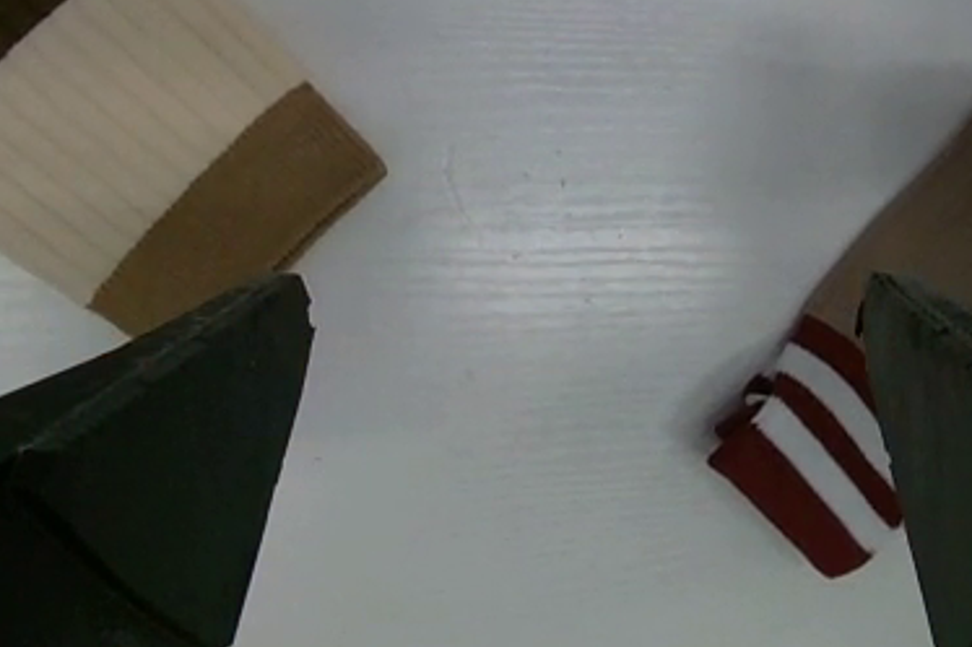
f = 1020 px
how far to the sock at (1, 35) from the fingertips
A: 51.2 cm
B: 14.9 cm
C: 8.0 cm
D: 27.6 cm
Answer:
B
